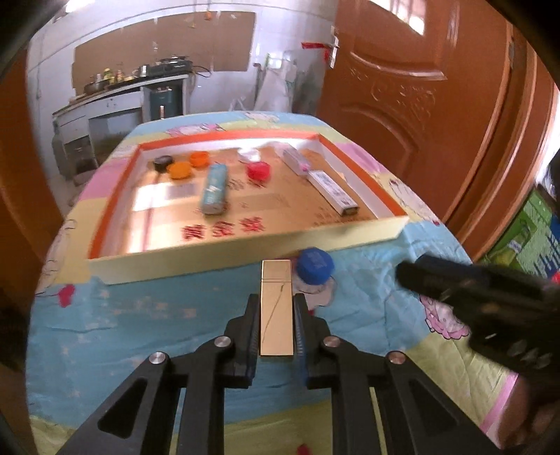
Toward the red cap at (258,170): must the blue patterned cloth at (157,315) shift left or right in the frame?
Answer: right
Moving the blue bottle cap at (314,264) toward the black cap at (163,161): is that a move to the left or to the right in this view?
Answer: left
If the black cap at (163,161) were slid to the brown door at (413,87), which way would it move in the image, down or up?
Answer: up
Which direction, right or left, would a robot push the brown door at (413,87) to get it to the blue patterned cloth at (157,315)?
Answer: left
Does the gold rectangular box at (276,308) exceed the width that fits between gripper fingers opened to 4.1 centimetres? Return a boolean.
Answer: false
